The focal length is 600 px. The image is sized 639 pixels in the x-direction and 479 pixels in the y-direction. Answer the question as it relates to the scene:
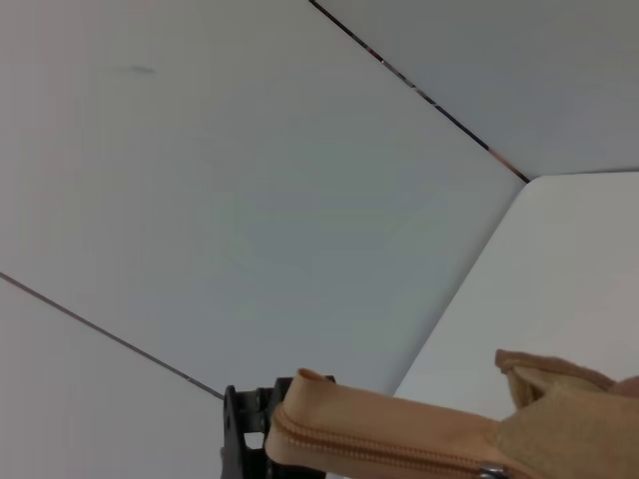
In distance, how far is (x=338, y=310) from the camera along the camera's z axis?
2.215 feet

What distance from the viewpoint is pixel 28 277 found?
0.577 m

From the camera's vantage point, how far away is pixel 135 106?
59.4 cm

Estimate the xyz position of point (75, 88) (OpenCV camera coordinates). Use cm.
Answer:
(-23.7, -14.5, 57.7)

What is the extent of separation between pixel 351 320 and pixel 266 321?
0.099 m

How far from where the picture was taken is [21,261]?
1.885 ft

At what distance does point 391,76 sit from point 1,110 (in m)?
0.391

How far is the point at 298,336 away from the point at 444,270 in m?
0.190

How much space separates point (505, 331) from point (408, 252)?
15.0cm

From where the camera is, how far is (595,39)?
455 mm

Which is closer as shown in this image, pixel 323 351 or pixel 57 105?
pixel 57 105

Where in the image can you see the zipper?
(377,446)

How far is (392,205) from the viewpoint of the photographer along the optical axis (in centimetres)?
68.4

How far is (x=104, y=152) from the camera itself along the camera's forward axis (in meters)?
0.588

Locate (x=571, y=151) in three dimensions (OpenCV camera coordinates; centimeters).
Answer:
(24.6, -9.1, 61.3)

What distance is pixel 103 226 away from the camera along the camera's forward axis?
23.35 inches

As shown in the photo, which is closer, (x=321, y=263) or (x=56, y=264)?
(x=56, y=264)

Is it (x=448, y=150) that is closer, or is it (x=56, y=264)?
(x=56, y=264)
